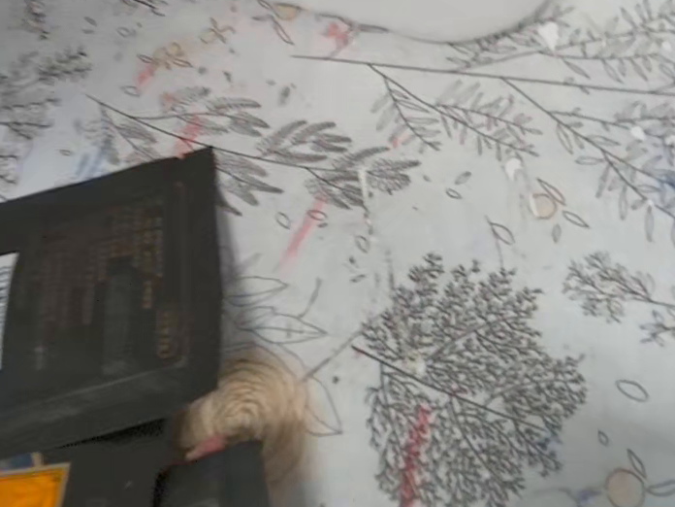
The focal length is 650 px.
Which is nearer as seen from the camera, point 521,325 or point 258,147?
point 521,325

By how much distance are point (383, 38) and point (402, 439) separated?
119 millimetres

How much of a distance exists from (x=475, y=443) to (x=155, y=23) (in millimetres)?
167

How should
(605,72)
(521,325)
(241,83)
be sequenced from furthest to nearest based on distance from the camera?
(241,83) → (605,72) → (521,325)

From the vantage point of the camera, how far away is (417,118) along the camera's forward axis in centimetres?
20.0

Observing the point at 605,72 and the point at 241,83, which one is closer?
the point at 605,72

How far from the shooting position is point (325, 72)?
0.211 metres

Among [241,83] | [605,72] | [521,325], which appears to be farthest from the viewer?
[241,83]

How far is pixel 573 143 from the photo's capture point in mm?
187

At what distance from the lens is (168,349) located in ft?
0.576

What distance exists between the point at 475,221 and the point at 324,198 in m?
0.045

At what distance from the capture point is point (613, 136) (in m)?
0.186

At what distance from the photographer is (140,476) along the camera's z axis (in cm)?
16.3

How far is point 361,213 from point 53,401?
9.3 centimetres

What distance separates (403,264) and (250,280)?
44 millimetres

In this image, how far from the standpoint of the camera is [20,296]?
0.632 feet

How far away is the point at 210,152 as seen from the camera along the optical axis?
20.8 cm

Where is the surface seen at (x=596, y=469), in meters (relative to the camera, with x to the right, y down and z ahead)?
(0.065, 0.049, 0.157)

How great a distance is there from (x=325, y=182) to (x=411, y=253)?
3.4cm

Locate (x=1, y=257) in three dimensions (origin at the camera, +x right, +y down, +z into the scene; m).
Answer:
(-0.097, 0.001, 0.203)

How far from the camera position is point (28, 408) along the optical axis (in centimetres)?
17.6

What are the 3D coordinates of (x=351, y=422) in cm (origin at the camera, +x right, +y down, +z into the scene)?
(0.5, 4.1, 17.3)
